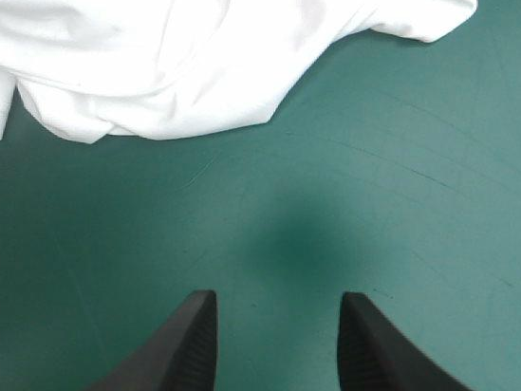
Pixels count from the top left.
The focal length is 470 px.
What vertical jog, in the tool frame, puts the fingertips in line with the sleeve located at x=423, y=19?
75 mm up.
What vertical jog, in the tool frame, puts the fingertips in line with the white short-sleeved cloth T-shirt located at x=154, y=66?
52 mm up.
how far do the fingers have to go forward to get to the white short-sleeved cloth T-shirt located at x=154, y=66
154 mm.
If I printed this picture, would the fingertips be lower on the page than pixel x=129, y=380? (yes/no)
No.
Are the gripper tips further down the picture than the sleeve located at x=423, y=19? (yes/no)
Yes.
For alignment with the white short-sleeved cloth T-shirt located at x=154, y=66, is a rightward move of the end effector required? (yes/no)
No.
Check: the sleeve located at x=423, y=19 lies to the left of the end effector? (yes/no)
No.
